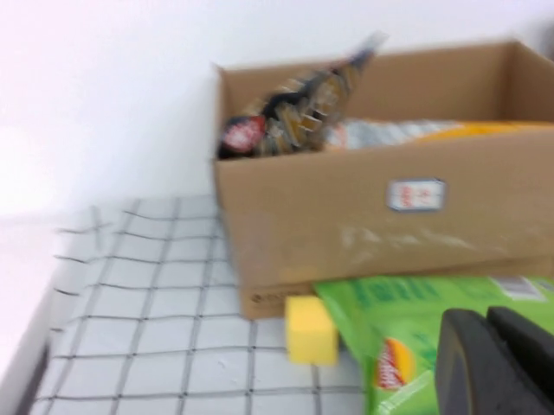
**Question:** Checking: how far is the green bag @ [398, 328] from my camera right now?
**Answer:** 13.3 inches.

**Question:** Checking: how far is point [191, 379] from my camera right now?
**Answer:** 15.7 inches.

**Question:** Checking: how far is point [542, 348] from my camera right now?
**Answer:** 3.6 inches.

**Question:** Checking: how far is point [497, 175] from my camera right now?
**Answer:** 14.8 inches.

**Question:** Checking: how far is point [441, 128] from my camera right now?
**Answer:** 17.4 inches.

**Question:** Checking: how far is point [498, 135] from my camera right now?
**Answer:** 14.3 inches.

